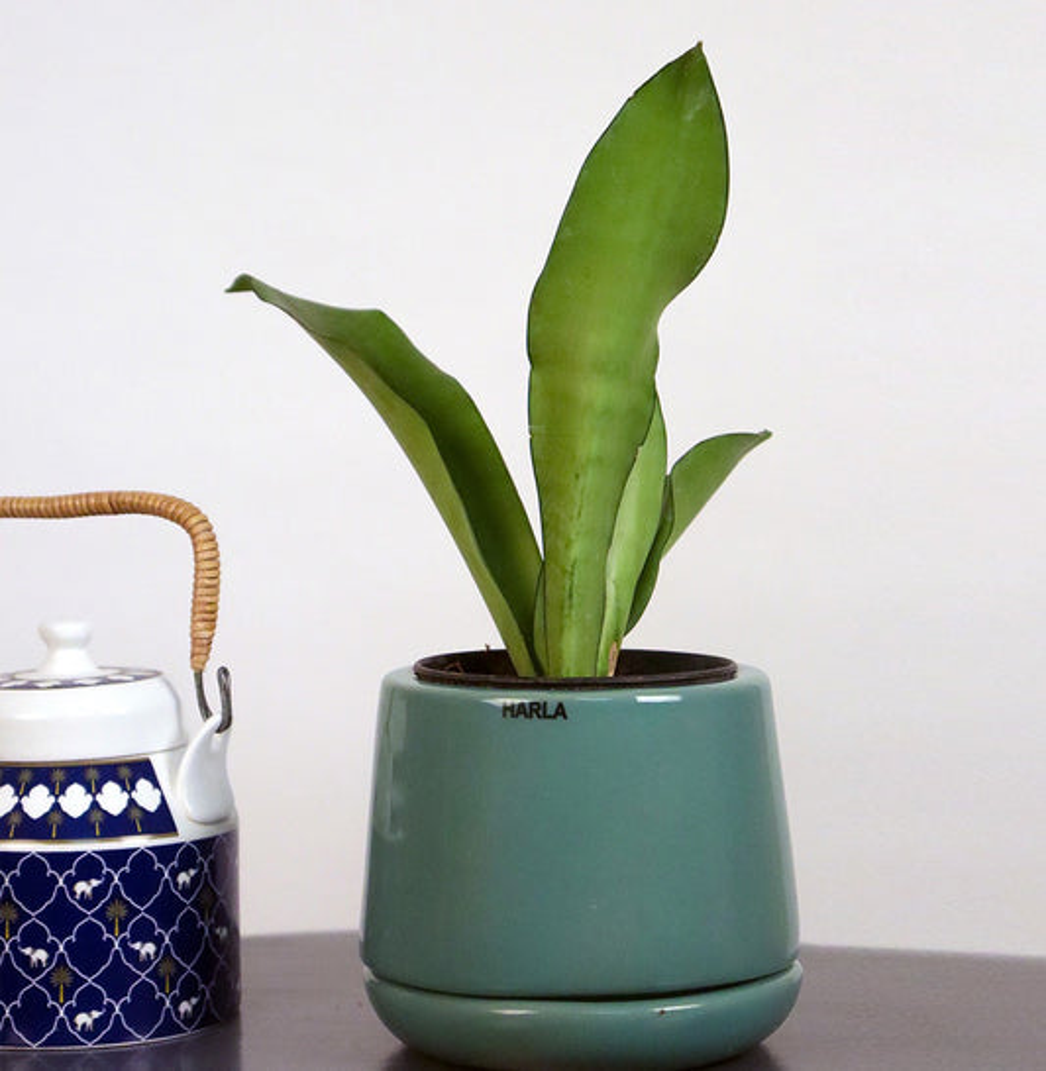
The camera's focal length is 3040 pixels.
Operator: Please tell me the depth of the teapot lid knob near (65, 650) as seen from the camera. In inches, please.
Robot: About 41.6 inches.
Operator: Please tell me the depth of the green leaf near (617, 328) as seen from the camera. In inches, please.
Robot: About 38.1 inches.
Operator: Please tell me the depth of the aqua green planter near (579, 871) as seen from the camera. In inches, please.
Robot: About 37.7 inches.
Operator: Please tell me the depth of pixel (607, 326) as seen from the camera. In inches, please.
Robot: About 38.1 inches.
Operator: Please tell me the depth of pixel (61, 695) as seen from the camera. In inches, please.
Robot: About 40.5 inches.
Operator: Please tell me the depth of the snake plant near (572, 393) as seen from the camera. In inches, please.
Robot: About 38.4 inches.
